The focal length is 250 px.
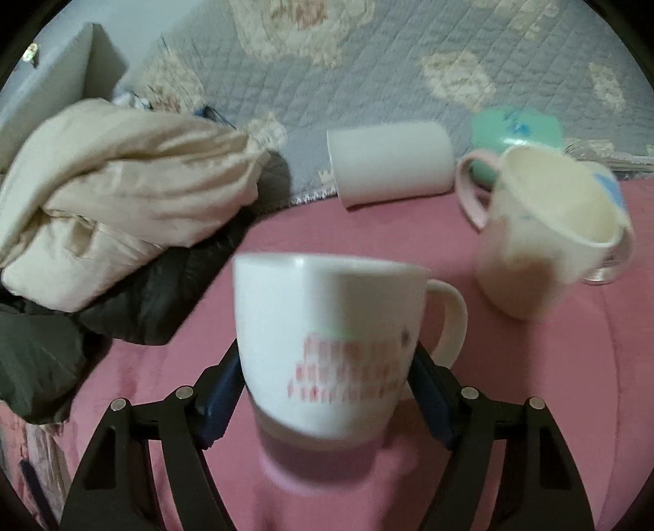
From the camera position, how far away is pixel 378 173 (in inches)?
7.71

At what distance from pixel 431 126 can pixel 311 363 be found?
21.6cm

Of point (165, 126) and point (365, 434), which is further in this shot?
point (165, 126)

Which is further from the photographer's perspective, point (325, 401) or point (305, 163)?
point (305, 163)

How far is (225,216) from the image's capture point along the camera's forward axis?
0.256 metres

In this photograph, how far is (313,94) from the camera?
27.4 centimetres

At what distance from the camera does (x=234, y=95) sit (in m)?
0.292

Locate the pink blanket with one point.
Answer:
[555,407]

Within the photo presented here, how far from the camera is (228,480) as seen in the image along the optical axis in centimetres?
13.3

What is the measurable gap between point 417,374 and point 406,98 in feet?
1.011

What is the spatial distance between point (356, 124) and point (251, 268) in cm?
29.1

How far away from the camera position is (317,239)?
9.37 inches

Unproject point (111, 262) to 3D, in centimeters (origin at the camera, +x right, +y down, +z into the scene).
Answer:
(-21.8, -1.3, 18.4)

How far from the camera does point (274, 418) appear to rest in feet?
0.259

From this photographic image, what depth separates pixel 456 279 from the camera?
0.170 metres

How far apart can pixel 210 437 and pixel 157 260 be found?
0.754 ft

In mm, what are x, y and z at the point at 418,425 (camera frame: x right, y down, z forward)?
(57, 93, 128)

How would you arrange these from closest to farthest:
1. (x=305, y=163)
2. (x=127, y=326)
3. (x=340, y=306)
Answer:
1. (x=340, y=306)
2. (x=127, y=326)
3. (x=305, y=163)
